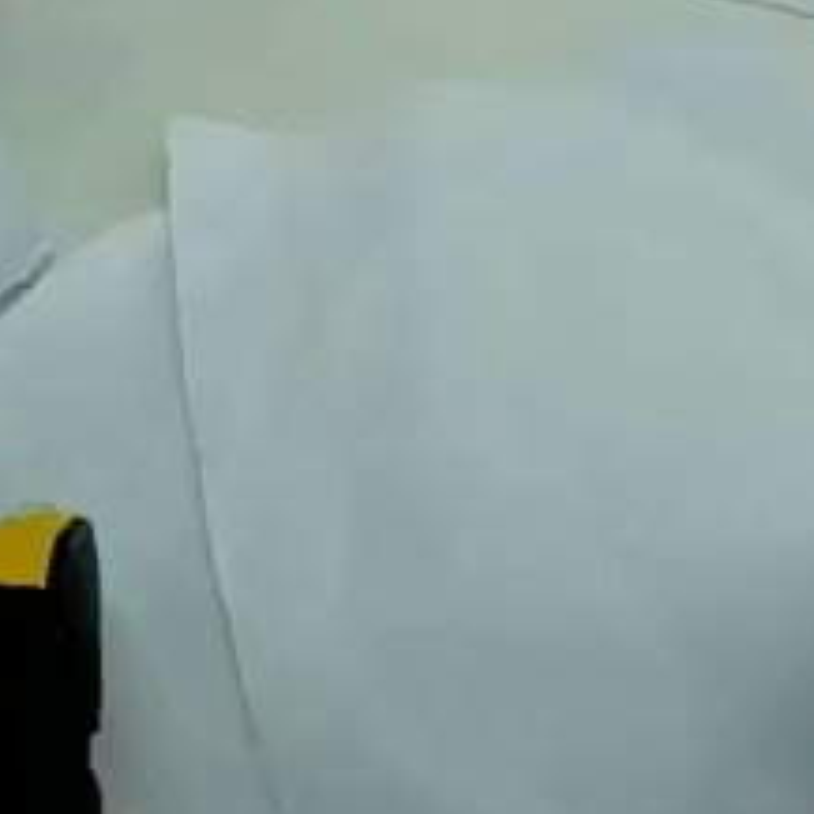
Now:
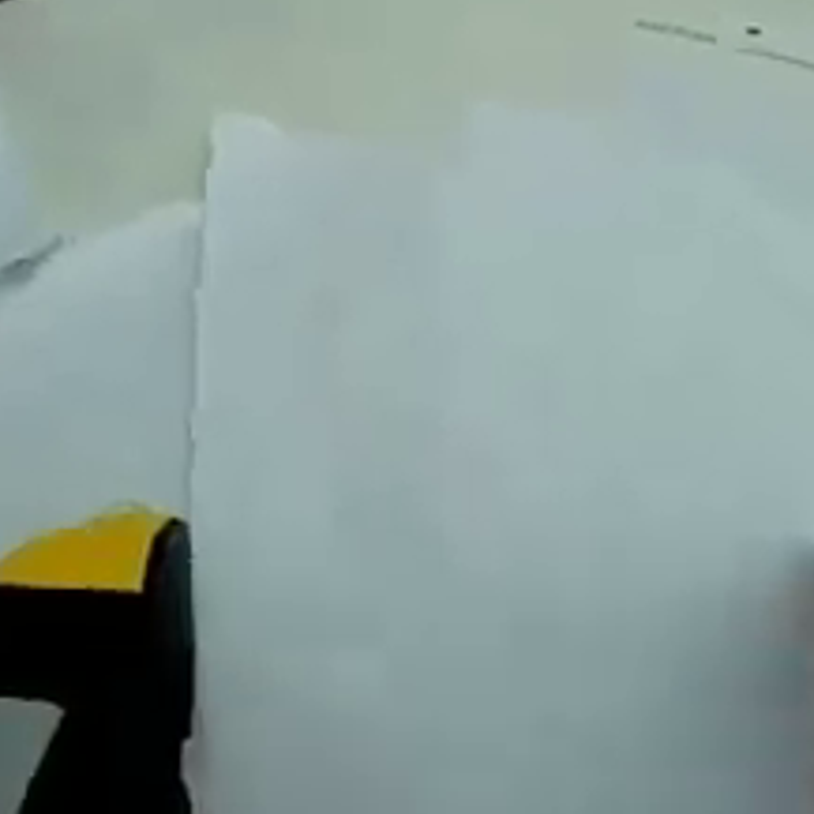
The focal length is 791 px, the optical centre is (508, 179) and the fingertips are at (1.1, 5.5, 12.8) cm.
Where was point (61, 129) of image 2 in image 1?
[41, 129]
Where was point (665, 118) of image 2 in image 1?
[649, 84]
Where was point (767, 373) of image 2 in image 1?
[761, 358]
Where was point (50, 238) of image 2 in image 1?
[39, 253]
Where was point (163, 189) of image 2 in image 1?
[144, 196]
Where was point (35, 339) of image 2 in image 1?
[26, 371]
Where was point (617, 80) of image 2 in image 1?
[597, 43]
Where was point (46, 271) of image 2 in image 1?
[34, 295]
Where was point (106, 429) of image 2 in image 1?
[115, 462]
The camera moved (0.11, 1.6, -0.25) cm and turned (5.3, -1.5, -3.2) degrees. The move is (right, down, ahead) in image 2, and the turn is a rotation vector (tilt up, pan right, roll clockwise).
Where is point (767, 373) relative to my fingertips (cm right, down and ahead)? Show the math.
Match in image 1: (761, 358)
Lens distortion: noticeable, but triangulation still works here
Corrected for the turn = (761, 358) rotated by (-5.3, 1.5, 3.2) degrees = (778, 454)
Disparity in y = 454 - 373 = 81 px
Pixels from centre = 454 - 179 = 275 px
Depth = (focal length × move down - pixels from centre × move ahead) / disparity = (791 × 1.6 - 275 × (-0.25)) / 81 = (1265.6 - (-68.75)) / 81 = 1334.35 / 81 = 16.5 cm
Right of the camera ≈ 5.7 cm
Down from the camera ≈ 4.3 cm
From the fingertips = (right, down, depth) - fingertips = (5.7, 4.3, 16.5) - (1.1, 5.5, 12.8) = (4.6, -1.2, 3.7) cm
Between the fingers? no
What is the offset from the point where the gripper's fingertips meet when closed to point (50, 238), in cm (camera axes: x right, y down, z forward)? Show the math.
Match in image 1: (39, 253)
Lens distortion: noticeable, but triangulation still works here
Corrected for the turn = (39, 253) rotated by (-5.3, 1.5, 3.2) degrees = (56, 300)
Disparity in y = 300 - 238 = 62 px
Pixels from centre = 300 - 179 = 121 px
Depth = (focal length × move down - pixels from centre × move ahead) / disparity = (791 × 1.6 - 121 × (-0.25)) / 62 = (1265.6 - (-30.25)) / 62 = 1295.85 / 62 = 20.9 cm
Right of the camera ≈ -13.7 cm
Down from the camera ≈ 1.8 cm
From the fingertips = (right, down, depth) - fingertips = (-13.7, 1.8, 20.9) - (1.1, 5.5, 12.8) = (-14.8, -3.7, 8.1) cm
Between the fingers? no
